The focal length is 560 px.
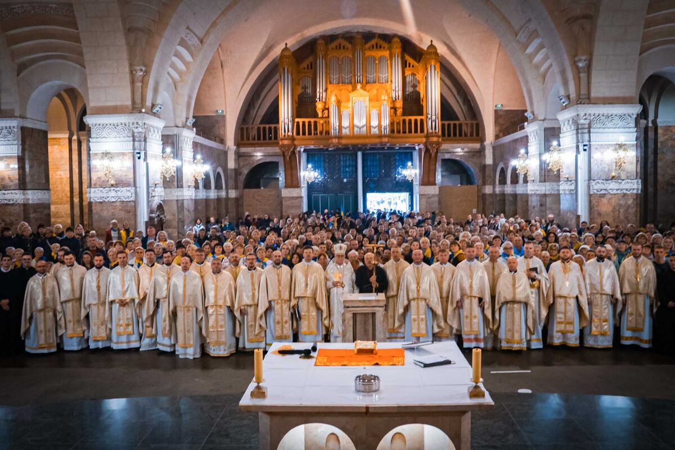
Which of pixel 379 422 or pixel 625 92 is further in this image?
pixel 625 92

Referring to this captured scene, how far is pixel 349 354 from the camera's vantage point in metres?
4.96

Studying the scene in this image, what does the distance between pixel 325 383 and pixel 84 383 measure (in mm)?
4407

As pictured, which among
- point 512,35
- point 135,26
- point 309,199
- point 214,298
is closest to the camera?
point 214,298

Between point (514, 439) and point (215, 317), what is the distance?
15.4ft

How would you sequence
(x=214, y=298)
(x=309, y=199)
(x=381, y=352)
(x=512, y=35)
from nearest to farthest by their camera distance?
(x=381, y=352) < (x=214, y=298) < (x=512, y=35) < (x=309, y=199)

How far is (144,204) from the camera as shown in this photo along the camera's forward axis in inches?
611

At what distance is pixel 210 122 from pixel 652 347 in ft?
66.8

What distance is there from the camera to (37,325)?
28.6 ft

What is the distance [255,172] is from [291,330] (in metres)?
21.1

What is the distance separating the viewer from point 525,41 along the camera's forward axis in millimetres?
18000

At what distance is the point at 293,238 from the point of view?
41.8 ft

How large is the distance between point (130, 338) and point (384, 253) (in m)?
4.38

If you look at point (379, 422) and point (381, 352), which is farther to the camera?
point (381, 352)

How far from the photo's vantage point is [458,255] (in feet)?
32.8

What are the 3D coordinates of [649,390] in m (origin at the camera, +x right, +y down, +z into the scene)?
(3.73, 1.97, 6.68)

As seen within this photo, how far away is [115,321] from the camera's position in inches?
349

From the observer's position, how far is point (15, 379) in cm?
745

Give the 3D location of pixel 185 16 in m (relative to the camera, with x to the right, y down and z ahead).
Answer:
(-4.38, -6.00, 16.11)

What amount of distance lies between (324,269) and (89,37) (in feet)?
32.5

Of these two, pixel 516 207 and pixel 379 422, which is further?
pixel 516 207

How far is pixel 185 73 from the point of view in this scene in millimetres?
18781

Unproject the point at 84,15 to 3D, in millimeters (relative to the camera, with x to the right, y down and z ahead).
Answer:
(-6460, -5341, 14273)
